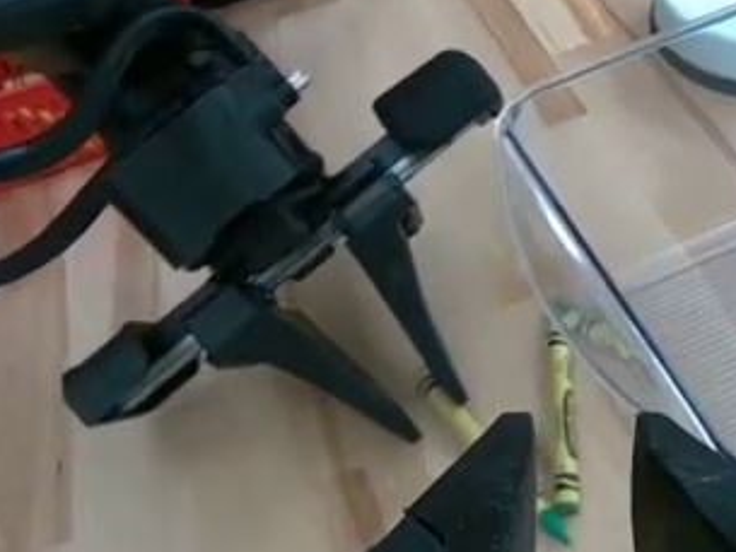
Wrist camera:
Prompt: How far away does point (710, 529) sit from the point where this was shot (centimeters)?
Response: 6.9 centimeters

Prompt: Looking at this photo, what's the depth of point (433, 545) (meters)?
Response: 0.067 meters

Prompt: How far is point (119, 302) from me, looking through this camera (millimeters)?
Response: 384 millimeters

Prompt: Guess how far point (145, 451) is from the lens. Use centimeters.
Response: 32.8 centimeters

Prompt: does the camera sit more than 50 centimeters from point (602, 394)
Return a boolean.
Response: false

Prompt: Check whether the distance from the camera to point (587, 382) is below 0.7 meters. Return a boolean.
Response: true

